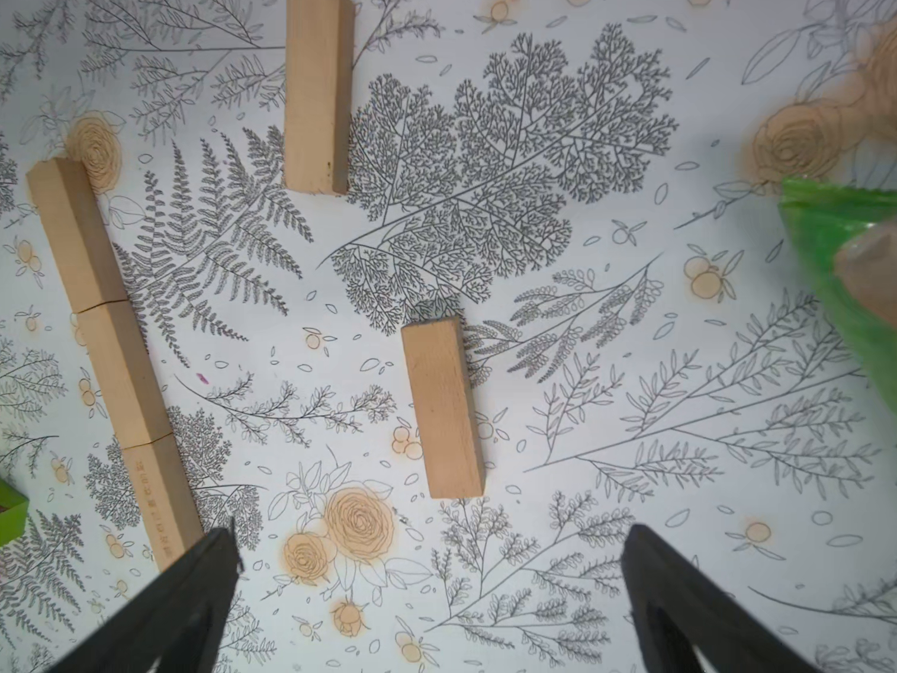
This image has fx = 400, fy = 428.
the plain tan rectangular wooden block @ (431, 341) span (cm): 7.6
true width of the plain tan rectangular wooden block @ (431, 341) (cm): 2.7
the plain tan rectangular wooden block @ (431, 341) depth (from camera) (cm): 17.6
